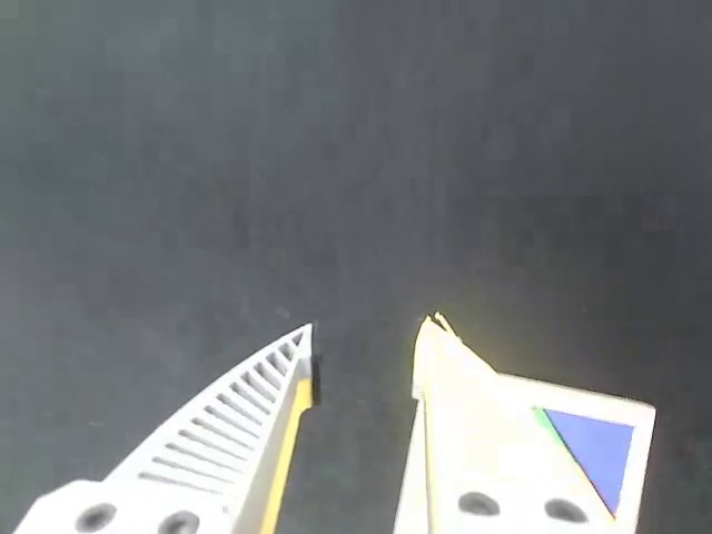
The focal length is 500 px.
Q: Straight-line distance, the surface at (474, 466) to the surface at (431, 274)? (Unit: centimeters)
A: approx 18 centimeters
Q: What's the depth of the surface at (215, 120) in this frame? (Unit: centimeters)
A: About 26 centimeters from the camera.
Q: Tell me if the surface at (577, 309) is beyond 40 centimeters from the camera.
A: No.
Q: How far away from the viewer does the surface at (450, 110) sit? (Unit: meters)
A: Roughly 0.26 meters.
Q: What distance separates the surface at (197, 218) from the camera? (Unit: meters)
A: About 0.26 meters.
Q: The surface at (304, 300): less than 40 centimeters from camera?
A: Yes.
